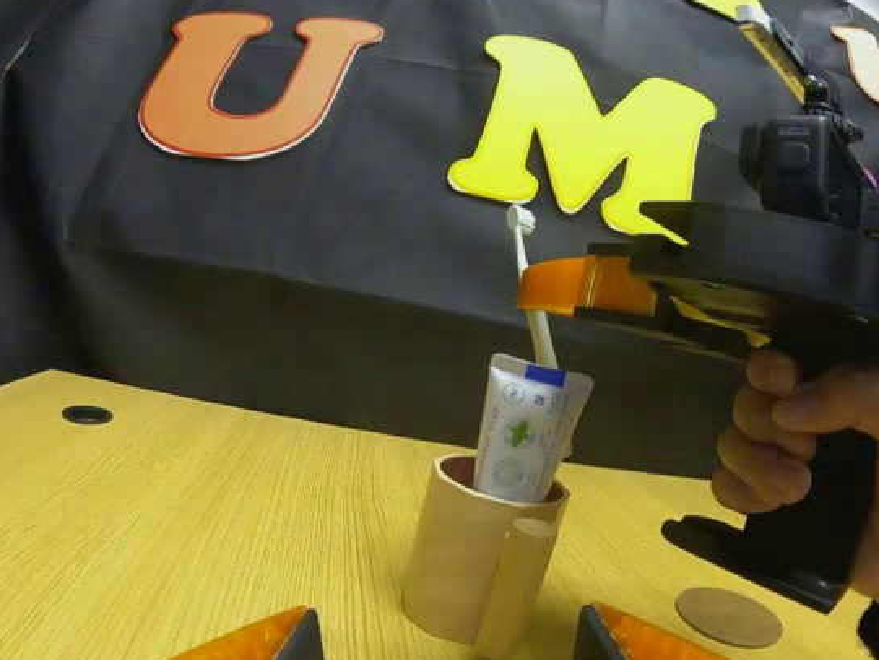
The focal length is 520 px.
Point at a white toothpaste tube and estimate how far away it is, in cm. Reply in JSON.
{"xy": [533, 392], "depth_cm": 22.8}
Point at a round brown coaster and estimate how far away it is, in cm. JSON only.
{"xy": [720, 612], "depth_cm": 31.0}
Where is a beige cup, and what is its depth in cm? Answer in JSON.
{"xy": [475, 563], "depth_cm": 24.2}
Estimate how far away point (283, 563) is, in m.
0.28
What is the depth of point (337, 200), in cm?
54.7
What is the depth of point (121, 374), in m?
0.54
